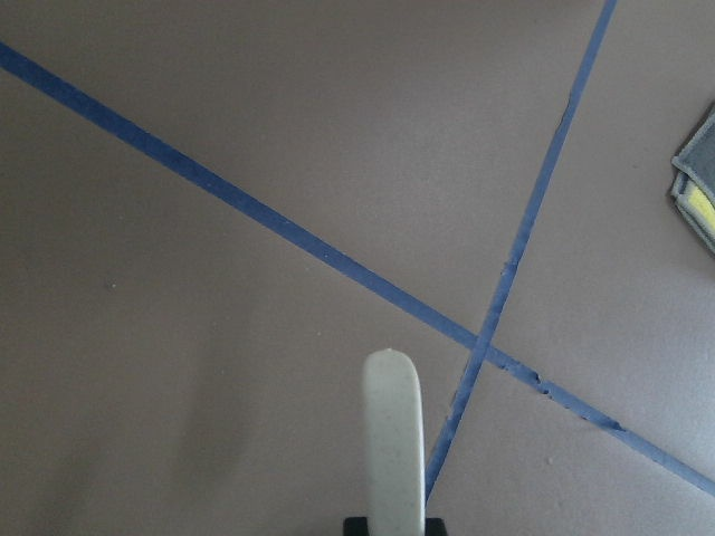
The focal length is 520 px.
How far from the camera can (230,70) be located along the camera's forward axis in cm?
26.6

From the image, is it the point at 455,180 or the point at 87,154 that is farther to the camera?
the point at 455,180

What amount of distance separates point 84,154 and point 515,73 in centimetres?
26.8

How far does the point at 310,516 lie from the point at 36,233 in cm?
18.5

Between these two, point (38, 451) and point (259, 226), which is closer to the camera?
point (38, 451)

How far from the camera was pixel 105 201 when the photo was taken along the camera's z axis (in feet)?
0.774

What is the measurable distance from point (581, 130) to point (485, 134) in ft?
0.288

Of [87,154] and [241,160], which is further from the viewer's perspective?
[241,160]

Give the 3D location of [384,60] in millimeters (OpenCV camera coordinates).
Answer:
(16, -124, 306)

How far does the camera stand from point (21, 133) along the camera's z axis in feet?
0.735

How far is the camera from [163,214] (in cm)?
24.6

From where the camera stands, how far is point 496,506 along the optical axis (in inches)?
12.30

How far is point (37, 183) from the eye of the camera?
8.86 inches

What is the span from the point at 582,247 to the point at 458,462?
0.171 meters

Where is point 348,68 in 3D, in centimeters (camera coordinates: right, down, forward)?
(-0.6, -11.5, 29.5)

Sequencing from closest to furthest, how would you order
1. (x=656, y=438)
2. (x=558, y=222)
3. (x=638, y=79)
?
(x=558, y=222) → (x=656, y=438) → (x=638, y=79)

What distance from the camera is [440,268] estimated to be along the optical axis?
0.310m

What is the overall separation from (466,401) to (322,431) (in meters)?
0.092

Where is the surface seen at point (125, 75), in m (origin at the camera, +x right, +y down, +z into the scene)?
(-0.109, -0.092, 0.244)

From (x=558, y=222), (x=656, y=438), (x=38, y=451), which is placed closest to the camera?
(x=38, y=451)

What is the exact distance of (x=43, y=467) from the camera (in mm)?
217

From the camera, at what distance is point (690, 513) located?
1.267 feet

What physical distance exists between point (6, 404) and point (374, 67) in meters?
0.250
